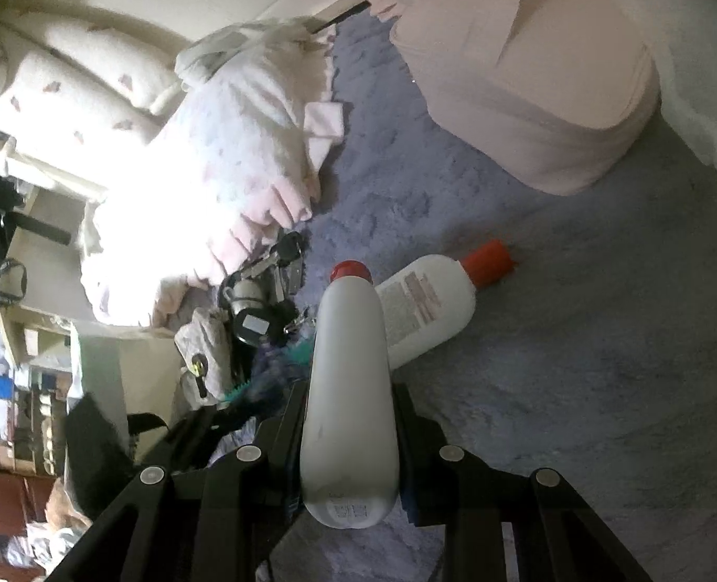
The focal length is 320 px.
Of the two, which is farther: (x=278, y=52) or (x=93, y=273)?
(x=93, y=273)

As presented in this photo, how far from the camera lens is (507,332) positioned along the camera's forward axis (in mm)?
185

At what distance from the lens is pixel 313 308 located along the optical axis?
28.0 centimetres

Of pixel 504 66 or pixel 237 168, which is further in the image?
pixel 237 168

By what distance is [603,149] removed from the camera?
128mm

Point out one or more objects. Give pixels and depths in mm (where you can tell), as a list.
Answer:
- white bottle (348, 360)
- pink case (526, 98): 127 mm

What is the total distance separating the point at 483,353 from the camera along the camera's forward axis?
0.190 metres

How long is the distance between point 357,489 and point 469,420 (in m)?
0.137

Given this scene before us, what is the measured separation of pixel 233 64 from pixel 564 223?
42.3 centimetres

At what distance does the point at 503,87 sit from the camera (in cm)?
13.2

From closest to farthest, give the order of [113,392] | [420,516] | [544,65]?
1. [420,516]
2. [544,65]
3. [113,392]

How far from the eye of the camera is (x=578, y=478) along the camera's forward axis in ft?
0.432

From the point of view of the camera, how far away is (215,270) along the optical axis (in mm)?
373

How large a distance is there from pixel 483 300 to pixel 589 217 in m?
0.094

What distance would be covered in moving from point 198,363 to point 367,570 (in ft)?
0.800

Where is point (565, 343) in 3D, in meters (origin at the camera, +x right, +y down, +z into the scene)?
(0.123, 0.029, 0.162)

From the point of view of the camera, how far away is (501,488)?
6.4 centimetres

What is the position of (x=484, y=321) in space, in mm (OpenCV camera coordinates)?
(80, 19, 195)
